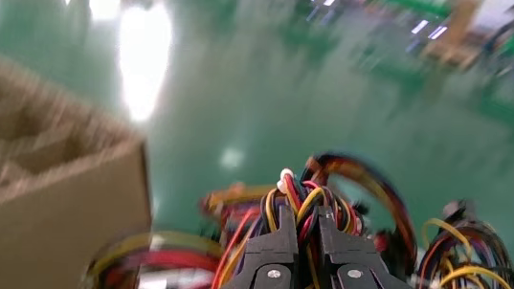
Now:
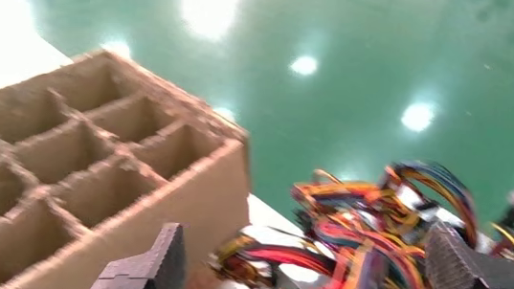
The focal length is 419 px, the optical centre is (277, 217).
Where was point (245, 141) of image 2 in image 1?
[144, 148]
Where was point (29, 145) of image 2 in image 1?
out of view
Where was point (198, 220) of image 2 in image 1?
[74, 238]
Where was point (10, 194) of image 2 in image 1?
out of view
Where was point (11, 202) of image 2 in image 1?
out of view
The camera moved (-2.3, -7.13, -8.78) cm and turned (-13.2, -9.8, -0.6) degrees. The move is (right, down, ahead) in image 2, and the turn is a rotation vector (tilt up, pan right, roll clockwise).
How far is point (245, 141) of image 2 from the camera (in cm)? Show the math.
Same point in image 1: (144, 148)
Lens distortion: small
Without the rotation = (144, 148) rotated by (13.2, 9.8, 0.6) degrees = (215, 47)
Disparity in y = 47 - 141 = -94 px
Pixels from centre = 47 - 217 = -170 px
Depth = (focal length * move down - pixels from centre * move ahead) / disparity = (419 * (-7.13) - (-170) * (-8.78)) / (-94) = (-2987.47 - 1492.6) / (-94) = -4480.07 / (-94) = 47.7 cm
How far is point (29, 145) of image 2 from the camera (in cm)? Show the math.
Same point in image 1: out of view, so can't triangulate
Depth by eye ~ 47.5 cm
